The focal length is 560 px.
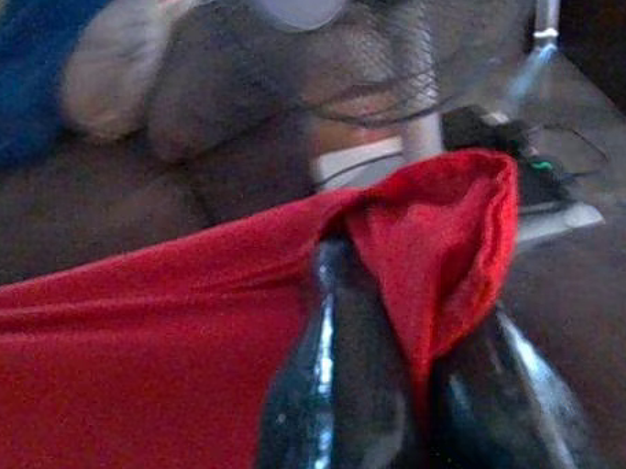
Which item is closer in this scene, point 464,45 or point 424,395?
point 424,395

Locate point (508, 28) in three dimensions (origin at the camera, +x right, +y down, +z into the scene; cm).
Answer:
(16.6, -17.5, 46.6)

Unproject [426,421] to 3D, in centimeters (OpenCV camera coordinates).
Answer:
(1.3, 2.1, 6.0)

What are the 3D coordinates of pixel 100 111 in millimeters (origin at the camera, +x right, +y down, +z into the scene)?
(-358, -208, 941)

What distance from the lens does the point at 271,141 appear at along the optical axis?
3.010 feet

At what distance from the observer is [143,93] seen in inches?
35.65

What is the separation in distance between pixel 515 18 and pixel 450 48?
0.186 ft

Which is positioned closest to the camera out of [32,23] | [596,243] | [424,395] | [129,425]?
[424,395]

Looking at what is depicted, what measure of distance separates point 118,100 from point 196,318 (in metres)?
0.894

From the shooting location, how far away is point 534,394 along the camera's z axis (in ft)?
0.184

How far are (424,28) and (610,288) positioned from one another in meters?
0.273

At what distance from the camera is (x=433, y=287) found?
6.4cm

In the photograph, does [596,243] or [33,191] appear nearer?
[596,243]

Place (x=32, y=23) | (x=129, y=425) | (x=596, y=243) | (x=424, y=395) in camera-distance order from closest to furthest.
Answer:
(x=424, y=395) < (x=129, y=425) < (x=596, y=243) < (x=32, y=23)

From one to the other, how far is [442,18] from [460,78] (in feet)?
0.186

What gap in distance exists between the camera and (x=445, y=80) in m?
0.495

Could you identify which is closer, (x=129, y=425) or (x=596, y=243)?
(x=129, y=425)

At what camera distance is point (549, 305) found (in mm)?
361

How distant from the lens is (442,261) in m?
0.066

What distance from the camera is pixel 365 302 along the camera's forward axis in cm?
6.4

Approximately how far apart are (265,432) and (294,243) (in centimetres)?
5.0

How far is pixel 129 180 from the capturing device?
93.1cm
